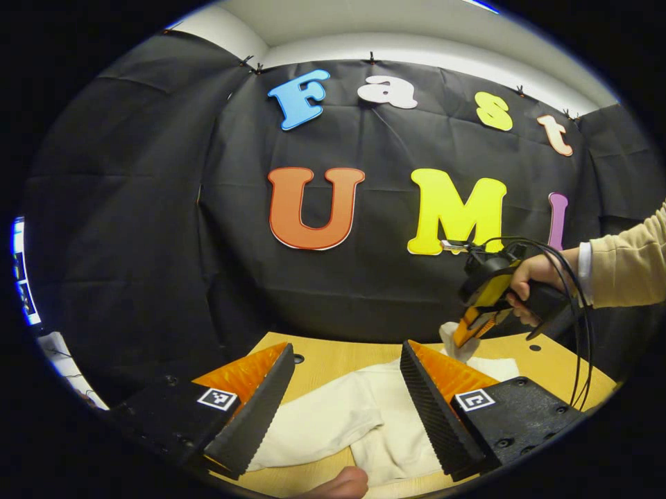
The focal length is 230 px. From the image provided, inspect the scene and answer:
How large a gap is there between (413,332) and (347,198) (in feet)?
1.747

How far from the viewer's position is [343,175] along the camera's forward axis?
0.655 meters

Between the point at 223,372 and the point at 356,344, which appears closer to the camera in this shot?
the point at 223,372

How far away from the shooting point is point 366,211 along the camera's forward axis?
2.124 ft

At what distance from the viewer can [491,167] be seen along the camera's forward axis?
1.878ft

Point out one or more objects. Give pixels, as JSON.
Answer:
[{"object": "lit screen", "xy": [21, 277]}]

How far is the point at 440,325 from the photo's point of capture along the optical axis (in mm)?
633

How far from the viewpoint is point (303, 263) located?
692 millimetres

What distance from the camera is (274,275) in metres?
0.710

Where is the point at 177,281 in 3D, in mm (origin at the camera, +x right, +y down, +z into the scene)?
(-555, 125, 642)

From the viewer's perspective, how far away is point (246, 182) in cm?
69.3

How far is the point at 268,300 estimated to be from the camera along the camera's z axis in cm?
72.1

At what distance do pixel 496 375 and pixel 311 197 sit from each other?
810 mm

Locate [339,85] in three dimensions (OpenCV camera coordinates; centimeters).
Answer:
(0.5, -72.3, 63.6)

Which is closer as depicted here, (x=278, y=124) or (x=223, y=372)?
(x=223, y=372)

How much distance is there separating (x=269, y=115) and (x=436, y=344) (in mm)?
1126

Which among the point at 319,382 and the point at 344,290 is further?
the point at 344,290

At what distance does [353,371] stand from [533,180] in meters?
0.988
